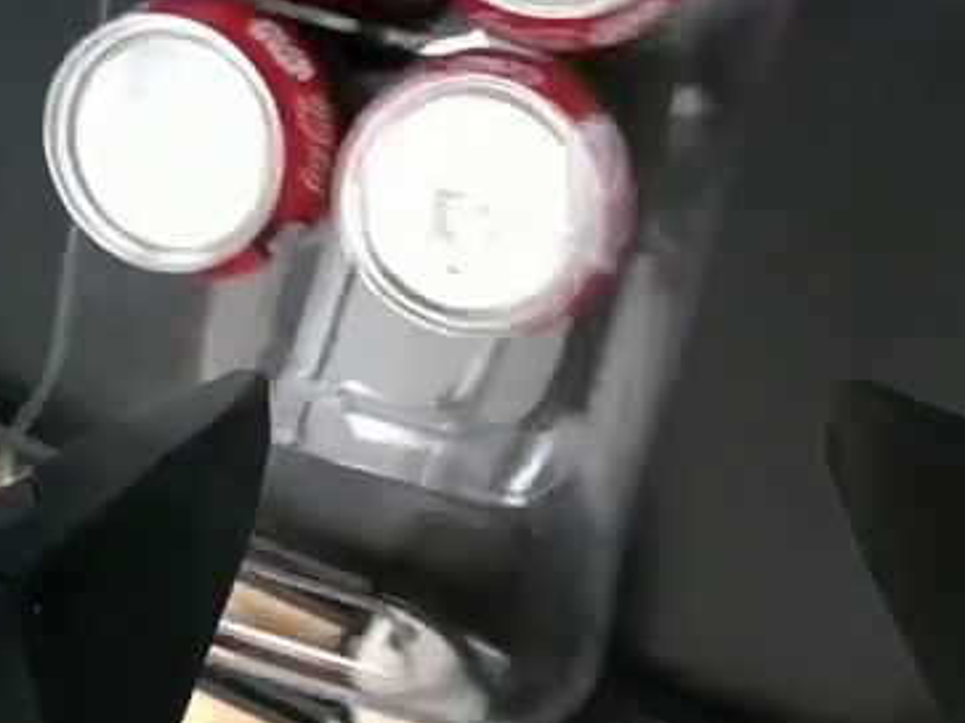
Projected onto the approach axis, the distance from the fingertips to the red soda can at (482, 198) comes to 2.7 inches.
